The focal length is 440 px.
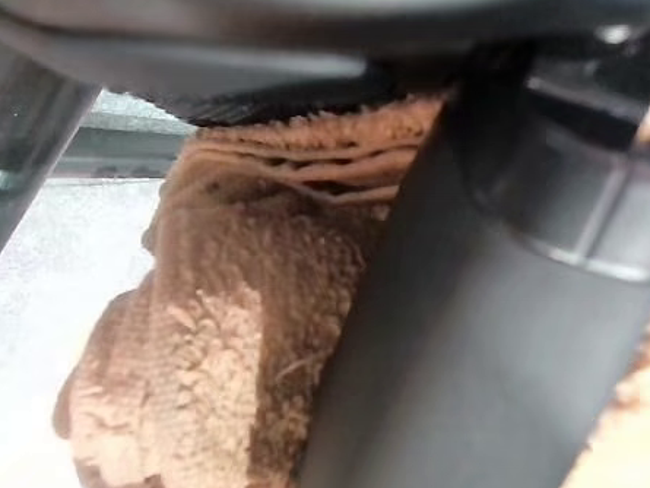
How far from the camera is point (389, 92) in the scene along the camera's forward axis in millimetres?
67

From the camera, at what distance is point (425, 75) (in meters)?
0.063

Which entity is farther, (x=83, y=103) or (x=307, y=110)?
(x=83, y=103)

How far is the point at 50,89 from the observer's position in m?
0.208

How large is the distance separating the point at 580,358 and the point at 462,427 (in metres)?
0.018

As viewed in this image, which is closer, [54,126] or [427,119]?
[427,119]

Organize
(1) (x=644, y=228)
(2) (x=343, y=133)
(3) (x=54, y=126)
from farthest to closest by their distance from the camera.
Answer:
1. (3) (x=54, y=126)
2. (2) (x=343, y=133)
3. (1) (x=644, y=228)

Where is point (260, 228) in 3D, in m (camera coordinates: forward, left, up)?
(0.077, 0.011, 0.003)

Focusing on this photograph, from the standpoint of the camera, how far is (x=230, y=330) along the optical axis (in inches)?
3.04

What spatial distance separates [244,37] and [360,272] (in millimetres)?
40

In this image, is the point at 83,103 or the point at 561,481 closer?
the point at 561,481

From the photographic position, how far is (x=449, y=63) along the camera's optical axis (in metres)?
0.061

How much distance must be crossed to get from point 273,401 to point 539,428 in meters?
0.043

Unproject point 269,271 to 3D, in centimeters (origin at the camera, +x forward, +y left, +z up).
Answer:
(7.6, 1.0, -0.5)

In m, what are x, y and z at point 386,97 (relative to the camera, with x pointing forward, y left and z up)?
(0.068, -0.009, 0.023)

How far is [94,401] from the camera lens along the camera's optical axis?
0.084 meters

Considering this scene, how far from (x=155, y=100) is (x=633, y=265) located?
0.073 meters

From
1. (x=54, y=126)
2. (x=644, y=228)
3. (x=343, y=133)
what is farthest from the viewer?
(x=54, y=126)

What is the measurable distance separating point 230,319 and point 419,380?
0.034 metres

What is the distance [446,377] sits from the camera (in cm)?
6.1

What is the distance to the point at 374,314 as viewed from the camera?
2.68 inches

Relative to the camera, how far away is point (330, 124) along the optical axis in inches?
2.90
